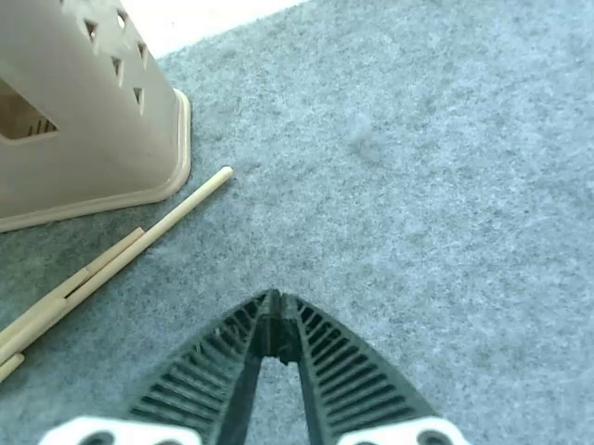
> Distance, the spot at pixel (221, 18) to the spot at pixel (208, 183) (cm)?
12.6
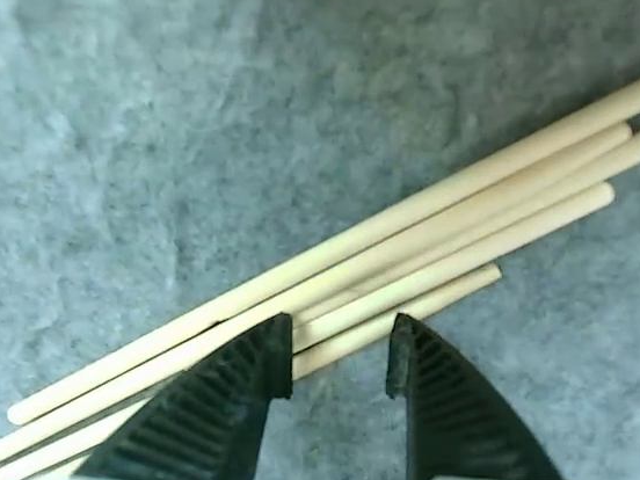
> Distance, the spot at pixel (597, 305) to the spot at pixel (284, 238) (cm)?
7.5
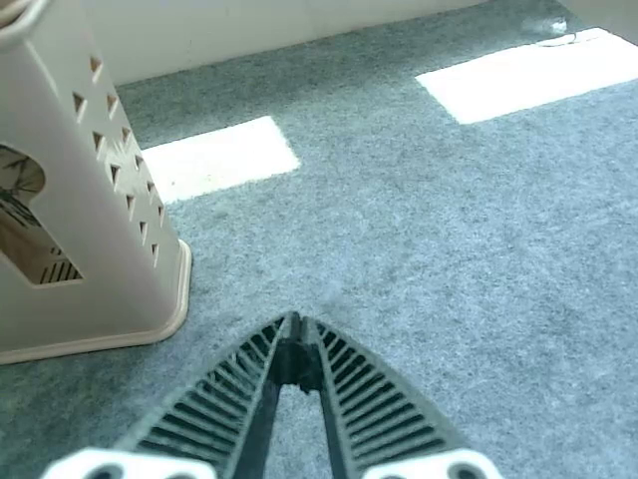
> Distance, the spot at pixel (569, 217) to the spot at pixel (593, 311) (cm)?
7.2
